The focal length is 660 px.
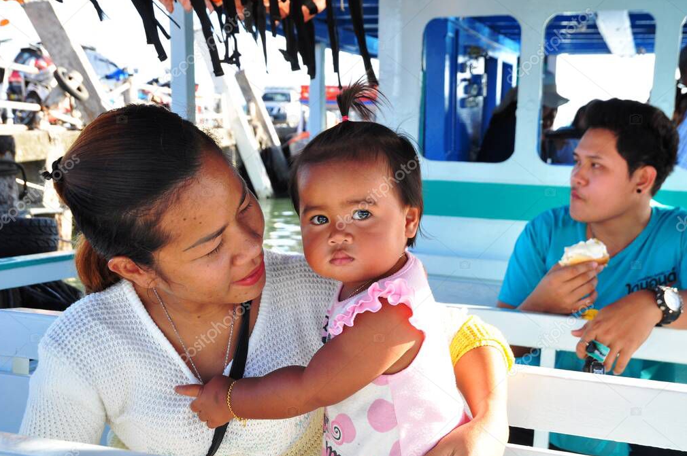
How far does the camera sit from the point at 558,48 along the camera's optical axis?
5193 millimetres

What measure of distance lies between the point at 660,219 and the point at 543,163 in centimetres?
228

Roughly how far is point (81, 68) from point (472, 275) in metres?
10.0

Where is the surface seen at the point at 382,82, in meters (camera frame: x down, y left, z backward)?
(-1.12, -0.30, -5.07)

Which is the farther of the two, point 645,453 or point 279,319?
point 645,453

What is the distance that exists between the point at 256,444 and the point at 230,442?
0.22ft

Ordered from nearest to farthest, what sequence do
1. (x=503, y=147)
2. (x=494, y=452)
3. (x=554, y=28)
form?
(x=494, y=452), (x=503, y=147), (x=554, y=28)

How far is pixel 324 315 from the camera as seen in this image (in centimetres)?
190

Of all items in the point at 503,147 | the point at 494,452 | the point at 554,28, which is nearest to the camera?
the point at 494,452

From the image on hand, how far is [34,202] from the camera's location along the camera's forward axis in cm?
1044

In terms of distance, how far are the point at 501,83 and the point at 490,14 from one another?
5.02 feet

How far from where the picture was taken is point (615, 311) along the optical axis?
202cm

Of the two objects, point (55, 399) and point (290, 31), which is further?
point (290, 31)

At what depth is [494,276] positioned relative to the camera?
4.78 meters

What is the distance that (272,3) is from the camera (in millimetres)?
1973

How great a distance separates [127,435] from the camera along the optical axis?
67.5 inches

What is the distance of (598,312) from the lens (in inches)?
82.7

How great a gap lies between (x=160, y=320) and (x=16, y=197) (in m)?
6.98

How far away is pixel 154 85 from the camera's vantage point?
18948 millimetres

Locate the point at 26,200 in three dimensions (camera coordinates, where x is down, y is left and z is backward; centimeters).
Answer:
(-36, 414, -862)

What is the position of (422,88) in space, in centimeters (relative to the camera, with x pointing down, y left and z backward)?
(-107, -61, -506)

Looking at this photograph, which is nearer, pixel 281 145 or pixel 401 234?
pixel 401 234

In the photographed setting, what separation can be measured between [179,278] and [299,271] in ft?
1.24
